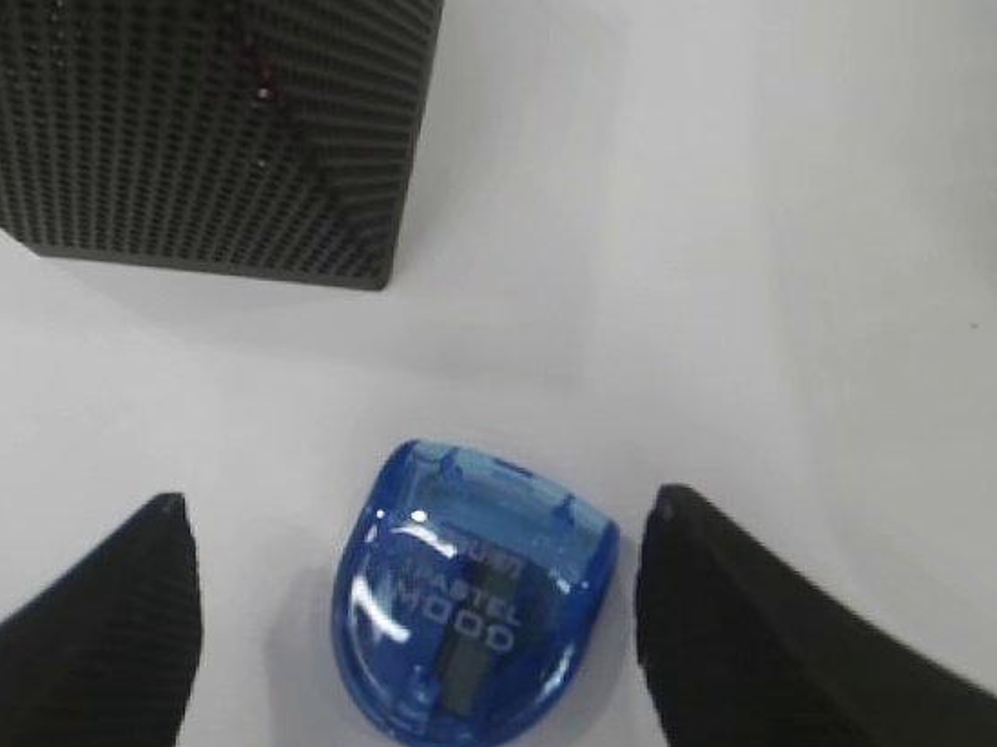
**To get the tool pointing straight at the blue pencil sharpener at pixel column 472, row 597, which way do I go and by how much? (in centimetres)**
right 0.8, then down 1.2

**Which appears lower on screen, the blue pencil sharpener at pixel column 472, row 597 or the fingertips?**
the blue pencil sharpener at pixel column 472, row 597

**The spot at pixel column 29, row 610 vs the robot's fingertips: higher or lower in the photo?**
lower

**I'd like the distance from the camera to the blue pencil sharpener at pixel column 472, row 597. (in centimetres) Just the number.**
12.5

